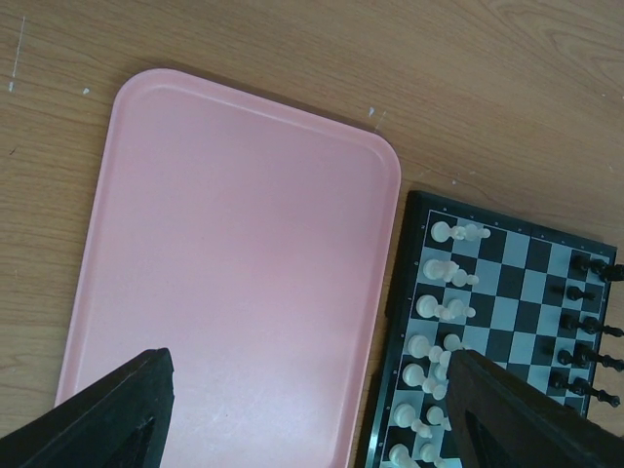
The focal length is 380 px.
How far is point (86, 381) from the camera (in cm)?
25.1
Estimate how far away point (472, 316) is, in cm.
32.6
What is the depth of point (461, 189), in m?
0.362
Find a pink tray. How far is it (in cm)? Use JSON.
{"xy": [243, 245], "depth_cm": 28.6}
